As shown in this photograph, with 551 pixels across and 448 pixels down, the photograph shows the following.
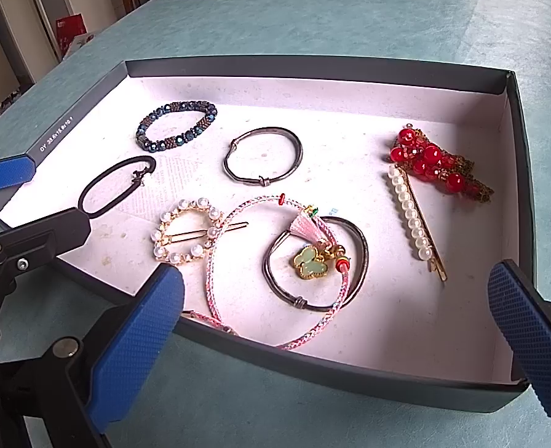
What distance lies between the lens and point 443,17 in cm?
31.0

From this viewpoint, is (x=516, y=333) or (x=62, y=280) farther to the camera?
(x=62, y=280)

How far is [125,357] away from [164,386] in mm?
80

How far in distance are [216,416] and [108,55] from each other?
0.458 m

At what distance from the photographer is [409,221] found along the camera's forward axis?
16.8 cm

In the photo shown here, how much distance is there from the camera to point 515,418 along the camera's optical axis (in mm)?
105

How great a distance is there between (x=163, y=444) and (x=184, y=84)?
0.244 m

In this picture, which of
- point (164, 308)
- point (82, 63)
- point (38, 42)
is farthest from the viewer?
point (38, 42)

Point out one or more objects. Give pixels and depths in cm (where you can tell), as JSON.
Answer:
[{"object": "butterfly-charm bangle", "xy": [317, 261]}, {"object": "shallow dark-walled tray", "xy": [518, 154], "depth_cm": 13.9}, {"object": "red bead clip", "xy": [436, 160], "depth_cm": 17.9}, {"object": "pearl hairpin", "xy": [414, 218], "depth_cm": 16.9}, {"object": "pink cord bracelet", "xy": [275, 270]}]

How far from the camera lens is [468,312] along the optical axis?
136 millimetres

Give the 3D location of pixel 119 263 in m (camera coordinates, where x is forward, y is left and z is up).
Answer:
(0.195, 0.086, -0.024)

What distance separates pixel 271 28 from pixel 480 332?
1.154 feet

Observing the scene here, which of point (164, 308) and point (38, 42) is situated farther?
point (38, 42)

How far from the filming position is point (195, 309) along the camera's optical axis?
16.8cm

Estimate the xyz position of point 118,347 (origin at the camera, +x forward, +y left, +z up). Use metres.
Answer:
(0.079, 0.036, -0.029)

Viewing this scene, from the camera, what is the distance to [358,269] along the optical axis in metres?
0.162

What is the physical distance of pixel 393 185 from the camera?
0.614ft

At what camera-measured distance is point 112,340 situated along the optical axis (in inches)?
3.08
